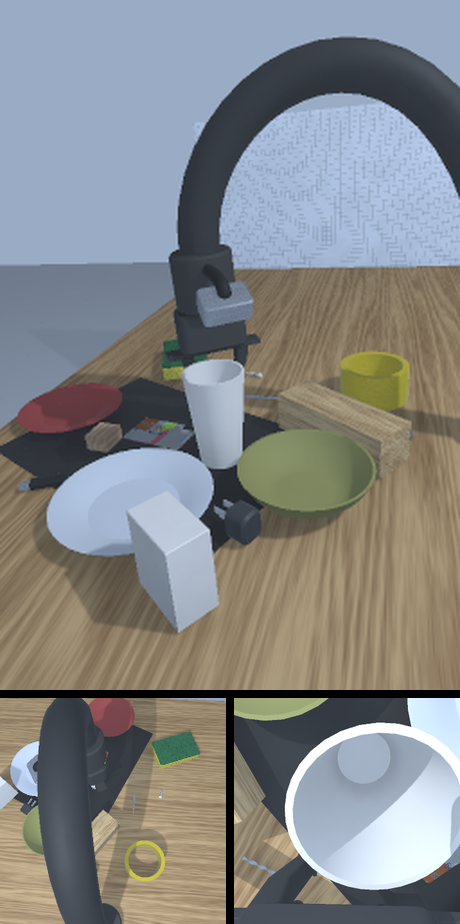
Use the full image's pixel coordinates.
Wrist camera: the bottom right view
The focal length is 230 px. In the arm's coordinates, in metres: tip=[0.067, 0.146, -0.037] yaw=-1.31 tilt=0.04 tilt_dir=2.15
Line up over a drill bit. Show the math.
Drill bit: pixel (259, 865)
Going straight down, the gripper lands at: (343, 814)
Offset right in the image ~ -0.086 m
Offset up in the image ~ -0.064 m
Image right, in the arm's axes = (cos(yaw), sin(yaw)) = (cos(-1.31), sin(-1.31)) = (0.258, -0.966)
Image up, in the arm's axes = (-sin(yaw), cos(yaw)) = (0.966, 0.258)
Move = offset right * image right + offset up * image up = -0.086 * (0.258, -0.966) + (-0.064) * (0.966, 0.258) = (-0.084, 0.067) m
Target = tip + move = (0.067, 0.146) + (-0.084, 0.067) = (-0.017, 0.213) m
Length of the move = sqrt((-0.084)**2 + 0.067**2) = 0.107 m
Lined up before moving (within 0.02 m)? 0.107 >= 0.02, so no
